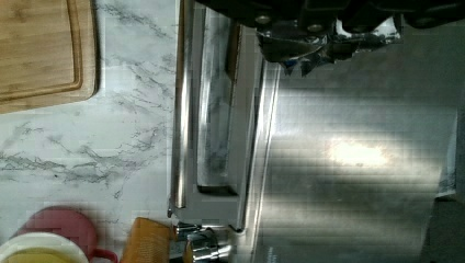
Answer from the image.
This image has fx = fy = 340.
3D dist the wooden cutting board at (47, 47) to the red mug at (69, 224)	21.9 cm
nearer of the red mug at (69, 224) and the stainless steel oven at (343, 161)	the stainless steel oven
